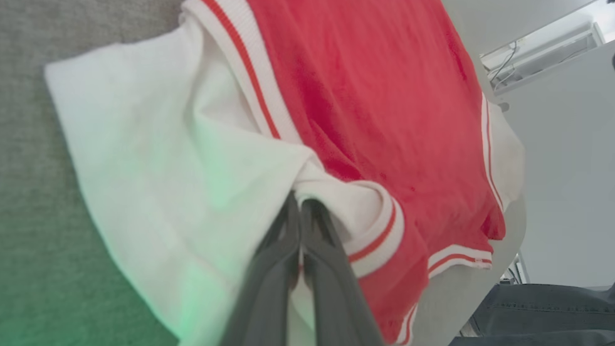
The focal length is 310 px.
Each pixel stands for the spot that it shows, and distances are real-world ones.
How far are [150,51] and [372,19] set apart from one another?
0.147 metres

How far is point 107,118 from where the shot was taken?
8.0cm

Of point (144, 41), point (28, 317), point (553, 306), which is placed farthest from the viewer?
point (553, 306)

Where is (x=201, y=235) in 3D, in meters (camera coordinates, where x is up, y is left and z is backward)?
(-0.018, 0.030, -0.090)

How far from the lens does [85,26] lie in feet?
0.273

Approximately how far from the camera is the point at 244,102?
4.15 inches

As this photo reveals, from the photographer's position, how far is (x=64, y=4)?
80 mm

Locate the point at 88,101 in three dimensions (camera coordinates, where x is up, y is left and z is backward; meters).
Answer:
(0.019, 0.058, -0.078)

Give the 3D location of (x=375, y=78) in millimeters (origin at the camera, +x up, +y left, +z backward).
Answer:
(56, -40, -179)

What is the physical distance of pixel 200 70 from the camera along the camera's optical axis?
0.099 m

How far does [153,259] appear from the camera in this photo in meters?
0.086

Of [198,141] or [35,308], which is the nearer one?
[35,308]

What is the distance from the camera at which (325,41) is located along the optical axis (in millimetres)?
144

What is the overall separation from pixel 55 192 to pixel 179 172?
3.0 cm

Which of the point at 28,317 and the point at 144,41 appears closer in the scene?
the point at 28,317

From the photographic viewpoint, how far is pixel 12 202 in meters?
0.069

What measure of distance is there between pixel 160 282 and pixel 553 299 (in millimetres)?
1040

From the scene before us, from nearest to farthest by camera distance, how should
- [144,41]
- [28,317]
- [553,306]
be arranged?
[28,317]
[144,41]
[553,306]

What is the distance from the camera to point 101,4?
8.7 cm

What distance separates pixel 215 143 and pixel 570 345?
719 millimetres

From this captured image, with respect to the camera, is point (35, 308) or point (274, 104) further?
point (274, 104)

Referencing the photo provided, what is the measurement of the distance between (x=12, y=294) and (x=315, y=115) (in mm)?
108

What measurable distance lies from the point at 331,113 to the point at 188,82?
0.207 feet
